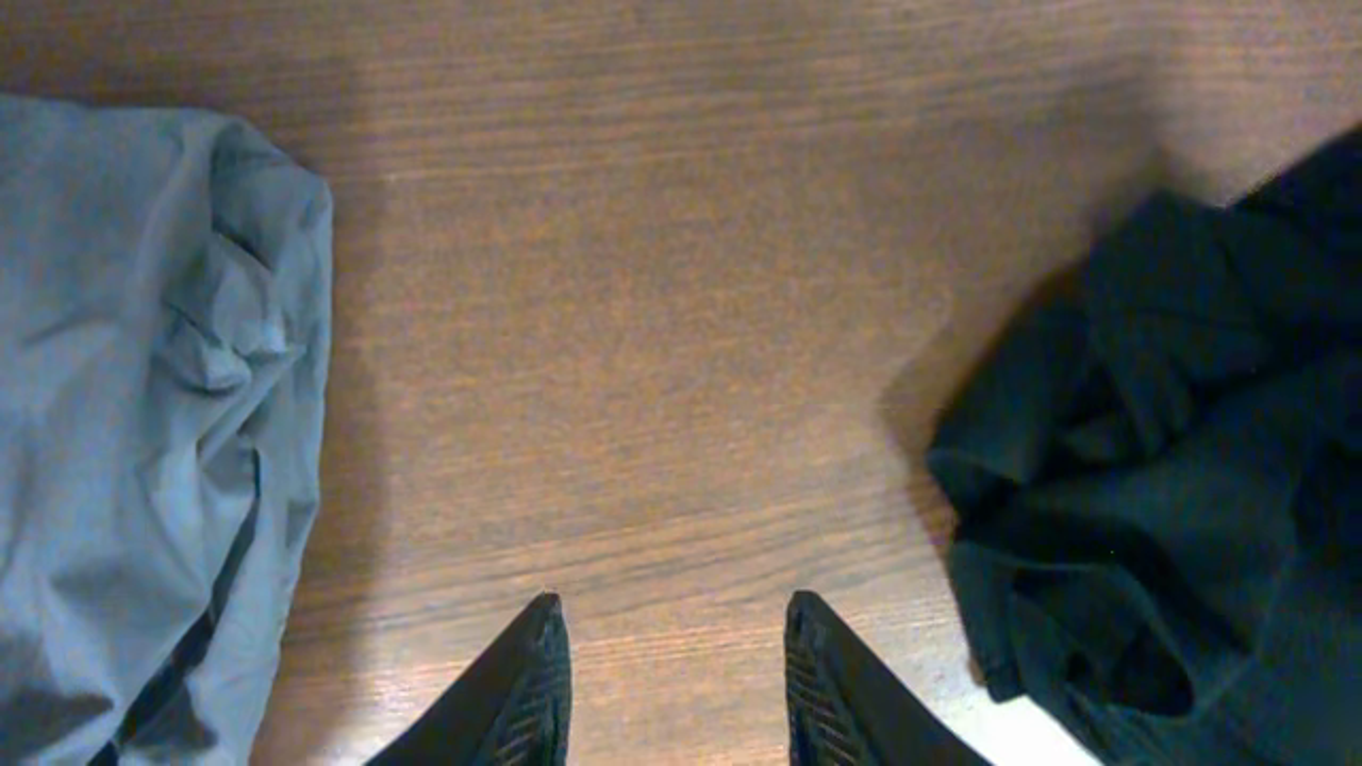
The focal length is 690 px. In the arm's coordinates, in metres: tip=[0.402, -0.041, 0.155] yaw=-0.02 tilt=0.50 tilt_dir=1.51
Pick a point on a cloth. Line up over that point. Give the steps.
Cloth: at (1145, 454)
Spot straight below the gripper: (668, 492)
Error right in the picture ≈ 0.155 m
Error up in the picture ≈ 0.018 m
Picture right, in the arm's axes = (cos(yaw), sin(yaw)) = (cos(-0.02), sin(-0.02)) = (1.000, -0.020)
Picture up, in the arm's axes = (-sin(yaw), cos(yaw)) = (0.020, 1.000)
Move = error right · picture right + error up · picture up = 0.155 · (1.000, -0.020) + 0.018 · (0.020, 1.000) = (0.155, 0.015) m
New position = tip + move = (0.402, -0.041) + (0.155, 0.015) = (0.557, -0.026) m
Length of the move = √(0.155² + 0.015²) = 0.156 m
Lined up to begin with (within 0.02 m)? 0.156 ≥ 0.02, so no
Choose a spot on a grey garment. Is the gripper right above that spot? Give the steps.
Grey garment: at (167, 220)
Spot straight below the gripper: (668, 492)
Error right in the picture ≈ -0.150 m
Error up in the picture ≈ 0.085 m
Picture right, in the arm's axes = (cos(yaw), sin(yaw)) = (cos(-0.02), sin(-0.02)) = (1.000, -0.020)
Picture up, in the arm's axes = (-sin(yaw), cos(yaw)) = (0.020, 1.000)
Move = error right · picture right + error up · picture up = -0.150 · (1.000, -0.020) + 0.085 · (0.020, 1.000) = (-0.148, 0.088) m
New position = tip + move = (0.402, -0.041) + (-0.148, 0.088) = (0.254, 0.047) m
Length of the move = √((-0.148)² + 0.088²) = 0.172 m
Lined up (within 0.02 m)? 0.172 ≥ 0.02, so no
